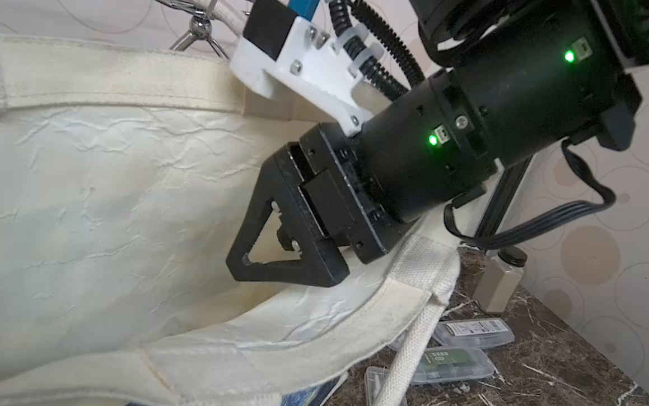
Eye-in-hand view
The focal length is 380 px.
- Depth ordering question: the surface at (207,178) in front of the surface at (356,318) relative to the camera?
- no
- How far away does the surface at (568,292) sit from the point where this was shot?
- 72.0 cm or so.
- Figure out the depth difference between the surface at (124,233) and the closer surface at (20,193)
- By about 6.1 cm.
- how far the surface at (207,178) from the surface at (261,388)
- 18.3 cm
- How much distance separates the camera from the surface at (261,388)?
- The camera is 12.7 cm from the surface at (261,388).
